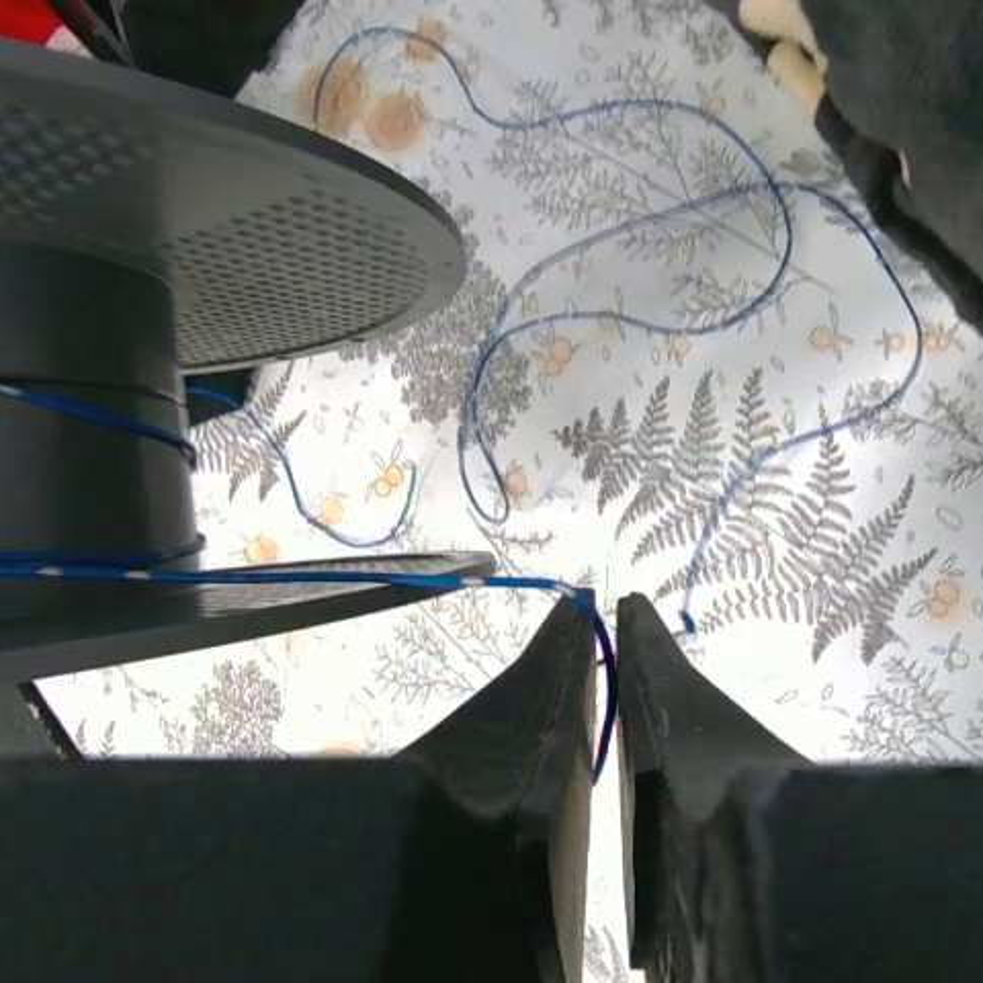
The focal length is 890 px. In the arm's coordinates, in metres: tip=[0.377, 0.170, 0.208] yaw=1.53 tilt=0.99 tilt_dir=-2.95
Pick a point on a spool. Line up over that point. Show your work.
Spool: pixel (27, 220)
Where the gripper would land: (787, 585)
Offset right in the image ≈ -0.075 m
Offset up in the image ≈ 0.060 m
Image right, in the arm's axes = (cos(yaw), sin(yaw)) = (cos(1.53), sin(1.53)) = (0.041, 0.999)
Image up, in the arm's axes = (-sin(yaw), cos(yaw)) = (-0.999, 0.041)
Move = offset right × image right + offset up × image up = -0.075 × (0.041, 0.999) + 0.060 × (-0.999, 0.041) = (-0.063, -0.072) m
Target = tip + move = (0.377, 0.170) + (-0.063, -0.072) = (0.314, 0.098) m
Distance to move = √((-0.063)² + (-0.072)²) = 0.096 m
Lined up already (within 0.02 m)? 0.096 ≥ 0.02, so no
